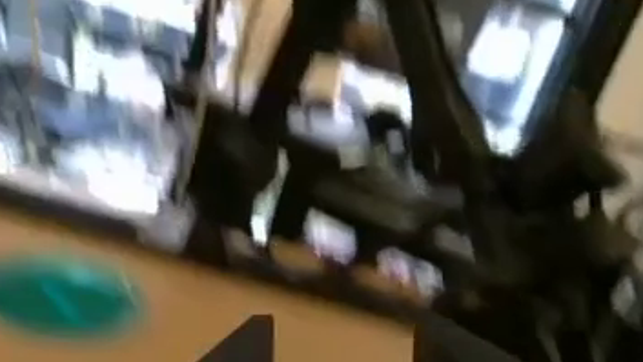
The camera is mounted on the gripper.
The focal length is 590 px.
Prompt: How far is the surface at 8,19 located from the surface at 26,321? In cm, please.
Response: 289.3 cm

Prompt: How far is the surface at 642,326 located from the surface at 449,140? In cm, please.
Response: 50.7 cm

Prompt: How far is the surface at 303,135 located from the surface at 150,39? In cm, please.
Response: 220.5 cm

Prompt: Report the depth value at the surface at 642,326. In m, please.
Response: 0.827 m

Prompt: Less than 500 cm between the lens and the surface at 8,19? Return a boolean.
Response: true

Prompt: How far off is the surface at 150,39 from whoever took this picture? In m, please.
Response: 3.039 m

